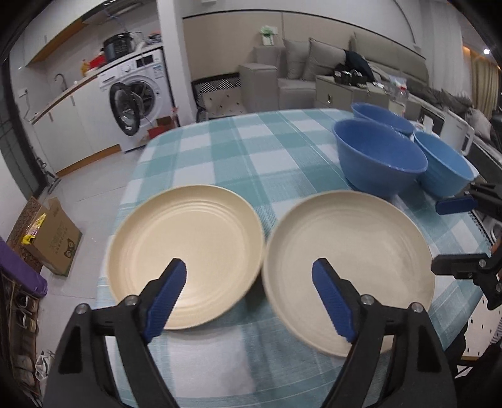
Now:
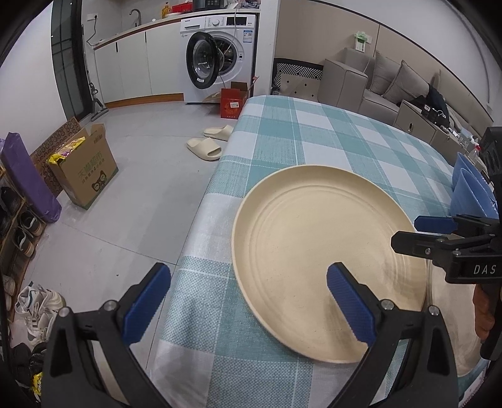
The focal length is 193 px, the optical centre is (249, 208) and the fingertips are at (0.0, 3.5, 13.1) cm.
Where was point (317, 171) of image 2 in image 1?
[164, 197]
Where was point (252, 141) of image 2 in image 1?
[138, 186]
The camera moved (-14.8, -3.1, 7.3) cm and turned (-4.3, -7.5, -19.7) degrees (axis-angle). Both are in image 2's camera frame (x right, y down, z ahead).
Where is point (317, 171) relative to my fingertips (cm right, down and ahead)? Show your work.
In image 1: (164, 197)
Lens distortion: too large to triangulate
Depth ~ 20.6 cm
Right of the camera ~ 7.7 cm
Down from the camera ~ -4.2 cm
Offset = (right, down, depth) - fingertips = (7.7, -4.2, 20.6) - (0.0, 3.5, 13.1) = (7.7, -7.7, 7.5) cm
Between the fingers? no
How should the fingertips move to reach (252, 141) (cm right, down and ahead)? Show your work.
In image 1: (138, 186)
Lens distortion: too large to triangulate
Depth ~ 28.2 cm
Right of the camera ~ 0.4 cm
Down from the camera ~ -10.3 cm
Offset = (right, down, depth) - fingertips = (0.4, -10.3, 28.2) - (0.0, 3.5, 13.1) = (0.4, -13.8, 15.1) cm
Between the fingers? no
